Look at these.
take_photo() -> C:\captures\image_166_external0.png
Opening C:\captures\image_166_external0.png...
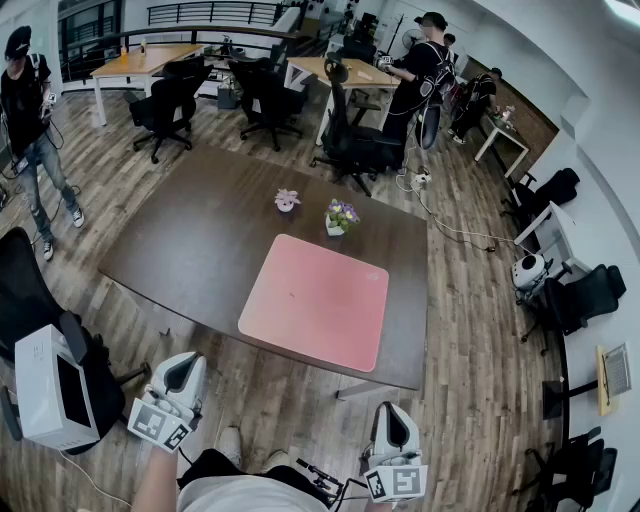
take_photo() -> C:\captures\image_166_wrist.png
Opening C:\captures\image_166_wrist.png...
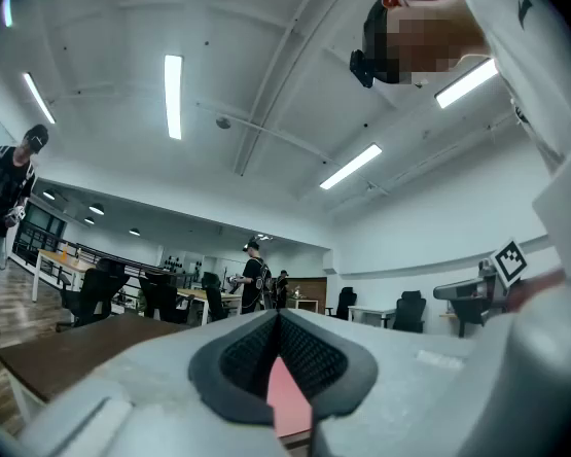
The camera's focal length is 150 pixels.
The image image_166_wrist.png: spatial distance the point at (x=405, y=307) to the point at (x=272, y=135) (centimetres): 361
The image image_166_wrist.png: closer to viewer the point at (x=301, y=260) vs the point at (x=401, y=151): point at (x=401, y=151)
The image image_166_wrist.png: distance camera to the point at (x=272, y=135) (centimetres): 236
